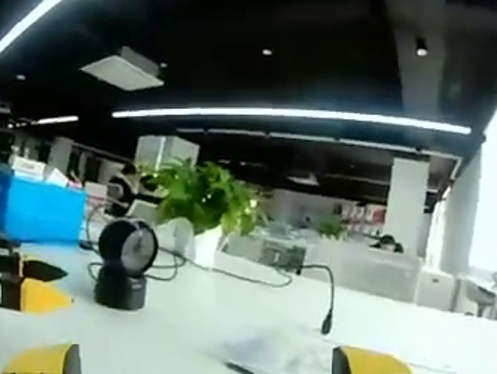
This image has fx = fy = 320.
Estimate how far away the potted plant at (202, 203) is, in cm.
99.2
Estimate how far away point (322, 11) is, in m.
2.353
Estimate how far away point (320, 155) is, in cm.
535.3
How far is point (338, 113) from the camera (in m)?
3.826
